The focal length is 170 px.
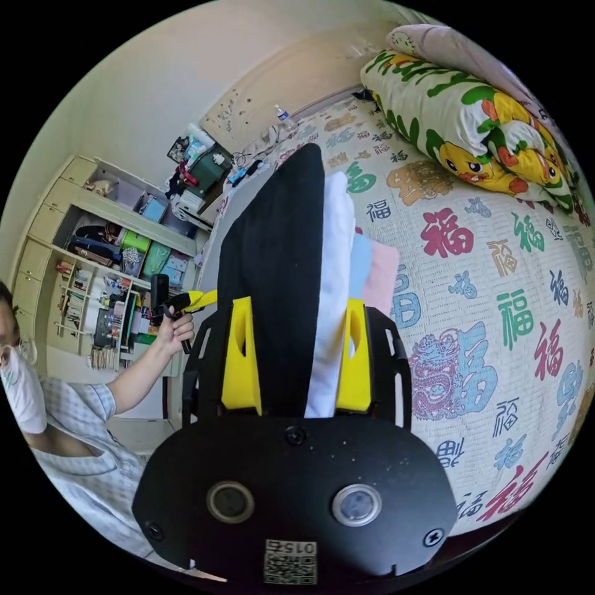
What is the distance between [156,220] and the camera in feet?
6.02

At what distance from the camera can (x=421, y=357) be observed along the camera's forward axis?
0.27 m

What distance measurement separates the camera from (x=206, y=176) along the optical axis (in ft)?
4.28

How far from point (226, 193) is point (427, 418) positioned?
1.67m

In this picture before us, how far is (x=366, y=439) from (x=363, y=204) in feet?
1.67

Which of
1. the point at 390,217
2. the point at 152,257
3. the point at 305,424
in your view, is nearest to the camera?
the point at 305,424

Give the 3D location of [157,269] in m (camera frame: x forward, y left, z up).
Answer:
(1.904, 1.932, 0.463)

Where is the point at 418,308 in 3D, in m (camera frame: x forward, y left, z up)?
(0.290, -0.226, -0.010)

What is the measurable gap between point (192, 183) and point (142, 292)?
5.329 feet

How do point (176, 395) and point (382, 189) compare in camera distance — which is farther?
point (176, 395)

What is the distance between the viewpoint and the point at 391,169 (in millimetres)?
388

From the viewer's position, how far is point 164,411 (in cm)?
217.8

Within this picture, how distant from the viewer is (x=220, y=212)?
1137 millimetres

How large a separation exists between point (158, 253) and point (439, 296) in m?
2.80

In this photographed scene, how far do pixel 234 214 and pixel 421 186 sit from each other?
0.97 metres

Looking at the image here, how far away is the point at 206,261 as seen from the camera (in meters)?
1.02

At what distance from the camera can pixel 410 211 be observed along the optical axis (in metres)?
0.33

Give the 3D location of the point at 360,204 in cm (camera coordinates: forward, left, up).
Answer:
(42.2, -16.8, 27.3)

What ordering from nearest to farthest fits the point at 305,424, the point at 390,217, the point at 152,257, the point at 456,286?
the point at 305,424
the point at 456,286
the point at 390,217
the point at 152,257

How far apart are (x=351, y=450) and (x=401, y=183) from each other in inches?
21.82

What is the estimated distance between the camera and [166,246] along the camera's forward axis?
1.95 meters

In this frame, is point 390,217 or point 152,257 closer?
point 390,217

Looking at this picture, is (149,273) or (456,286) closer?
(456,286)
